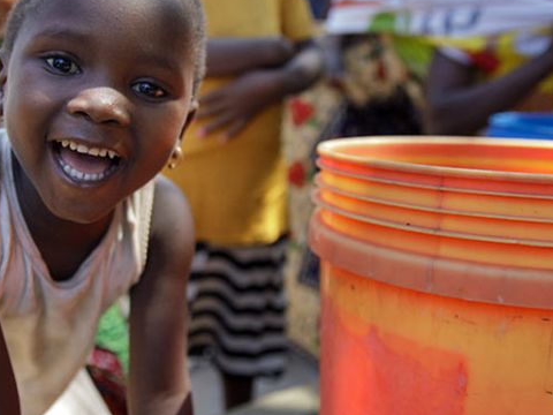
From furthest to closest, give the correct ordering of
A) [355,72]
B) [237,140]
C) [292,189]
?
1. [292,189]
2. [355,72]
3. [237,140]

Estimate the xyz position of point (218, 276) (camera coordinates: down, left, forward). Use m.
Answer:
(0.22, 0.19, 2.44)

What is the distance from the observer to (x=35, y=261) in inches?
47.5

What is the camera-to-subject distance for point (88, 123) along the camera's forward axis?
3.28 feet

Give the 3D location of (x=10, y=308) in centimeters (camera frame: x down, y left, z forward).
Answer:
(16, 43, 123)

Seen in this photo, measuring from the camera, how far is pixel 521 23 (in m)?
2.37

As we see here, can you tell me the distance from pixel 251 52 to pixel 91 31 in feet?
3.99

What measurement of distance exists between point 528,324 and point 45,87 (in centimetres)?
70

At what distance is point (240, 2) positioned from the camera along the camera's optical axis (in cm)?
228

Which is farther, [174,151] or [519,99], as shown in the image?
[519,99]

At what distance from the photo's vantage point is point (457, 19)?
2.41 metres

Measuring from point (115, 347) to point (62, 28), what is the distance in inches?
36.6

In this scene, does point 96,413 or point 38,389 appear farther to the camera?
point 96,413

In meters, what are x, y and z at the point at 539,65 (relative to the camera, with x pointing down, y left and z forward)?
(-0.42, -0.78, 2.29)

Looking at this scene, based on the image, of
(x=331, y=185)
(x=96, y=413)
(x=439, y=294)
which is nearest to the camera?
(x=439, y=294)

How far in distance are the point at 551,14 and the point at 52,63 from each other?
179 centimetres

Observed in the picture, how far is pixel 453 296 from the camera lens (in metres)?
1.00

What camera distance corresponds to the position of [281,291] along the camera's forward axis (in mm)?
2513

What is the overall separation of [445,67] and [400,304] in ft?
4.92

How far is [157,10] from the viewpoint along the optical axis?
1.04 metres

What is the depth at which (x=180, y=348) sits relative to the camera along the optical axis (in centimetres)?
135

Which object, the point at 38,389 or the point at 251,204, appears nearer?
the point at 38,389

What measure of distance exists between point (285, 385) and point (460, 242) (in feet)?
7.91
